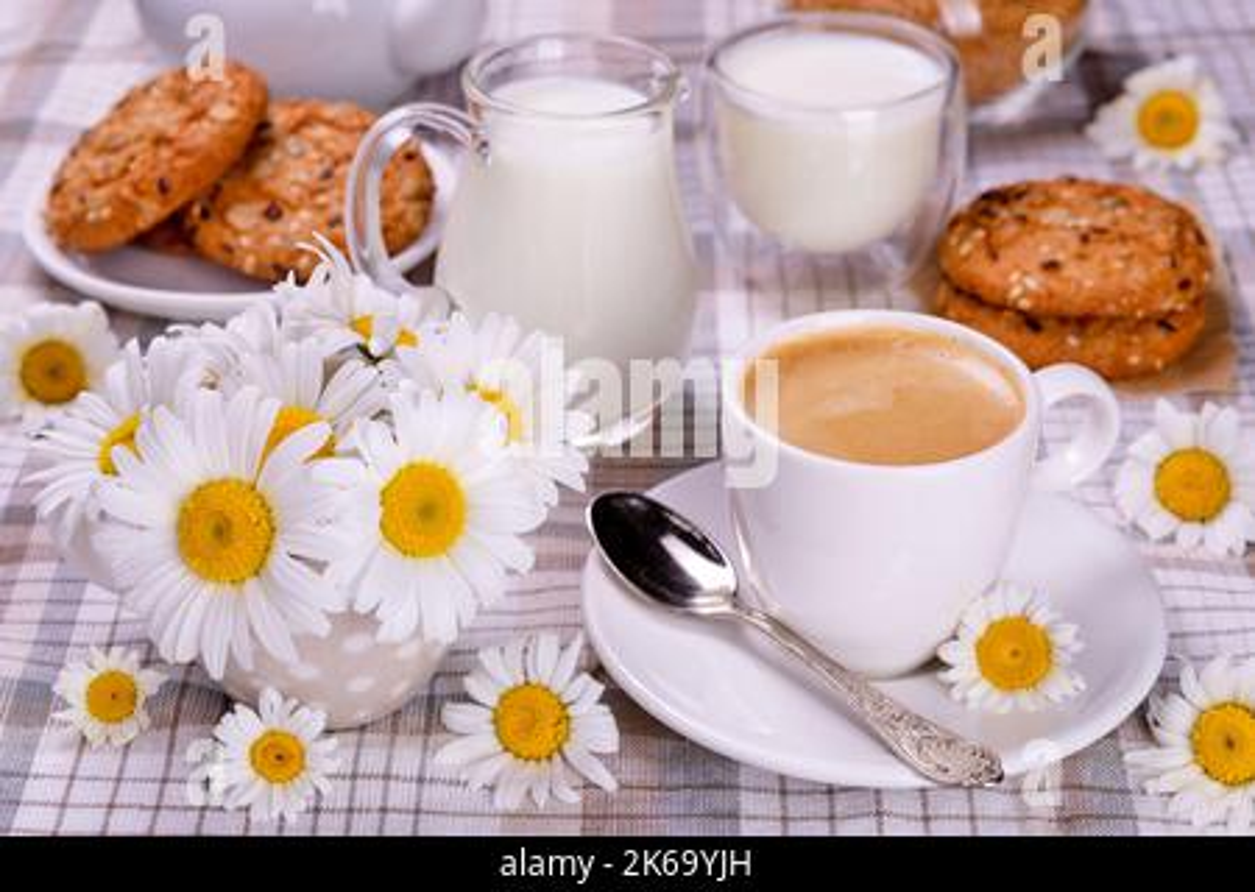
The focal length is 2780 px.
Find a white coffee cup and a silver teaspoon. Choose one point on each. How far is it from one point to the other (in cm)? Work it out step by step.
White coffee cup: at (893, 517), depth ≈ 69.0 cm
Silver teaspoon: at (712, 595), depth ≈ 73.3 cm
Offset in the image plane ≈ 4.9 cm
Depth offset = 73.3 - 69.0 = 4.3 cm
Distance = sqrt(offset in the image plane^2 + depth offset^2) = sqrt(4.9^2 + 4.3^2) = 6.5 cm
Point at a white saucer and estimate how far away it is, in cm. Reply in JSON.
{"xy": [807, 714], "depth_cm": 69.7}
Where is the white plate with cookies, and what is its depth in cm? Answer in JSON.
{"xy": [218, 196], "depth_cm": 92.4}
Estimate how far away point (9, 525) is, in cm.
81.0
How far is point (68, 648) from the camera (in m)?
0.755
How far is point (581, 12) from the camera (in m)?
1.192
